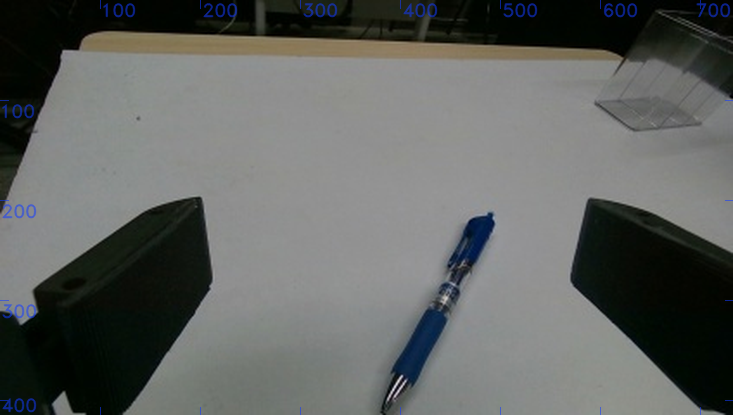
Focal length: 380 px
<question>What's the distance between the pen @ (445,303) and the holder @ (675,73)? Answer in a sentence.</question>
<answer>The vector from the pen @ (445,303) to the holder @ (675,73) has a length of 371mm.</answer>
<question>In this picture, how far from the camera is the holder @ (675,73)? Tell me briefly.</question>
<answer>The holder @ (675,73) is at a depth of 372mm.</answer>
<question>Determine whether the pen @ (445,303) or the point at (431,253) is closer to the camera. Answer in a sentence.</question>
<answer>Of the pen @ (445,303) and the point at (431,253), the camera is closer to the pen @ (445,303).</answer>
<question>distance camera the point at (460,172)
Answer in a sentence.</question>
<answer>In camera coordinates, the point at (460,172) has a depth of 292mm.</answer>
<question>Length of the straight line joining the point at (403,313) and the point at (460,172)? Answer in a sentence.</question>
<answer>A string stretched from the point at (403,313) to the point at (460,172) would measure 139mm.</answer>
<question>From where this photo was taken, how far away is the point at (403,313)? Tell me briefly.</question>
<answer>The depth of the point at (403,313) is 194mm.</answer>
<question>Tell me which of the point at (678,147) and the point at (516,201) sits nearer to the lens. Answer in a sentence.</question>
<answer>Between the point at (678,147) and the point at (516,201), the lens is nearest to the point at (516,201).</answer>
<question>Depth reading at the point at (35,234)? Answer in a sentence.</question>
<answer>In camera coordinates, the point at (35,234) has a depth of 186mm.</answer>
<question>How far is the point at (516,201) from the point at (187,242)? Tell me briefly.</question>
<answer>Straight-line distance, the point at (516,201) to the point at (187,242): 248mm.</answer>
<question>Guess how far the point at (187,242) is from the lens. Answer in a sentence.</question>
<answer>The picture puts the point at (187,242) at a depth of 80mm.</answer>
